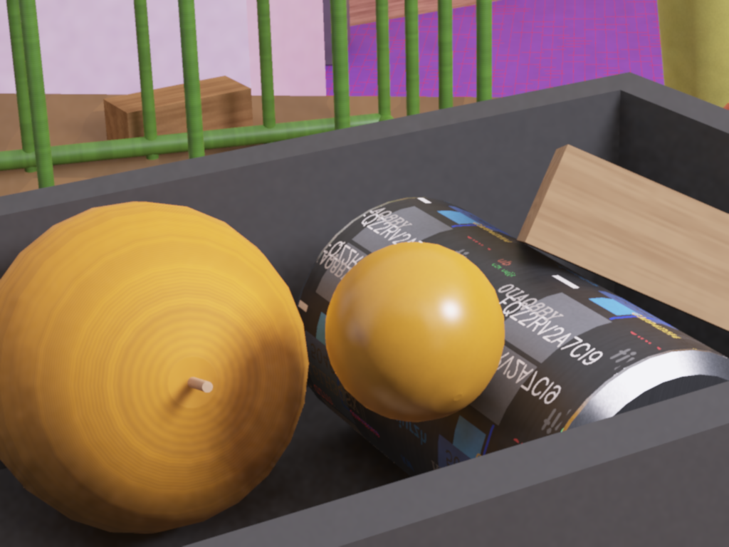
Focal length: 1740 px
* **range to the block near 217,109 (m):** 0.736
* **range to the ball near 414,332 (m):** 0.366
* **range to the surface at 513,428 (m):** 0.380
